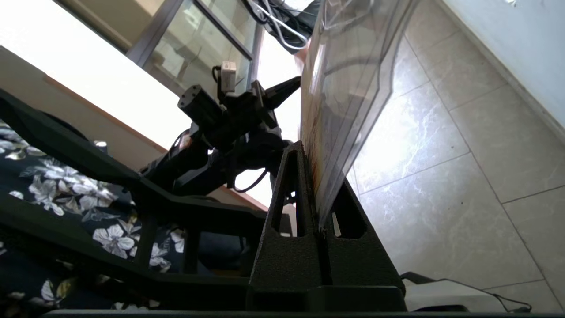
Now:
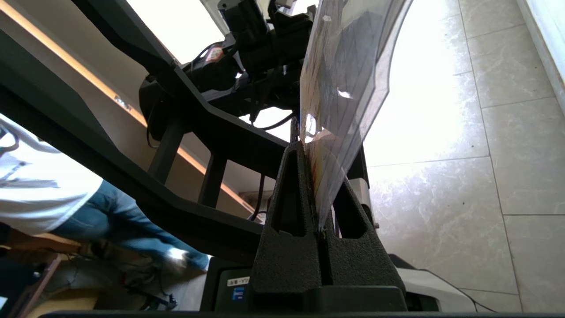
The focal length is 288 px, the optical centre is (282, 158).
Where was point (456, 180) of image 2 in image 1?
[448, 183]
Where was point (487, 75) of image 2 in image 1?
[444, 81]
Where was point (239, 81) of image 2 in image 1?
[212, 156]
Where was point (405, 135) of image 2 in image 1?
[390, 154]
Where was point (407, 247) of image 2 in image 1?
[423, 261]
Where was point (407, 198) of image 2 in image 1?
[409, 212]
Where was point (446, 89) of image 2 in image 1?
[413, 102]
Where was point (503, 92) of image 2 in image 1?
[463, 92]
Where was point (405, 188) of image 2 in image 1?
[405, 203]
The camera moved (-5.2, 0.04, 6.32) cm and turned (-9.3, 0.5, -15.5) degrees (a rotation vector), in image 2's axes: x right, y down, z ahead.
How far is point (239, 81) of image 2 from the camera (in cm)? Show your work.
Match in image 1: (212, 156)
Lens distortion: small
Without the rotation = (212, 156) rotated by (9.3, -0.5, 15.5) degrees = (217, 90)
Shift in x = 217 - 239 = -22 px
Pixels from centre = 217 - 282 = -65 px
Depth = (focal length * move right - pixels from centre * move ahead) / shift = (288 * (-5.2) - (-65) * 6.32) / (-22) = (-1497.6 - (-410.8)) / (-22) = -1086.8 / (-22) = 49.4 cm
